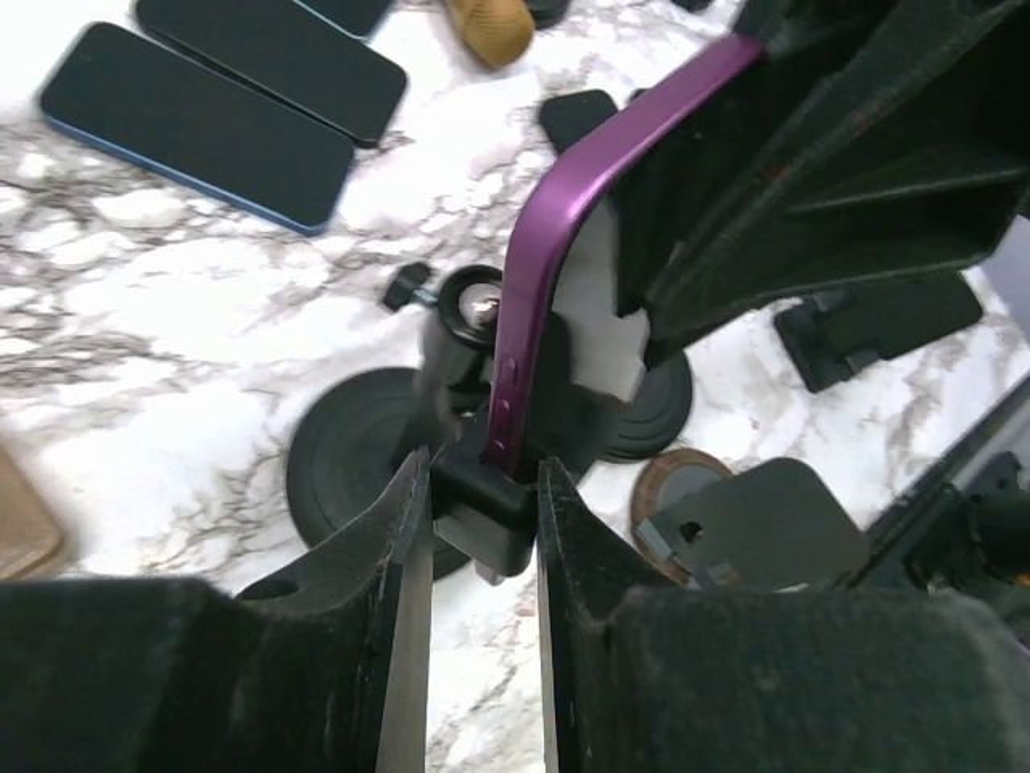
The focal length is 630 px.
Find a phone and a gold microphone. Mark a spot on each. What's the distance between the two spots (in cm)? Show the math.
Phone: pixel (134, 100), depth ≈ 32.4 cm
Gold microphone: pixel (494, 28), depth ≈ 41.8 cm
Gap in the image plane ≈ 20.6 cm
Depth gap = 41.8 - 32.4 = 9.4 cm
Straight-line distance = √(gap in the image plane² + depth gap²) = √(20.6² + 9.4²) = 22.6 cm
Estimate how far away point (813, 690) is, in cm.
3.1
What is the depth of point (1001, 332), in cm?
63.7
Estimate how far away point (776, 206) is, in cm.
12.7
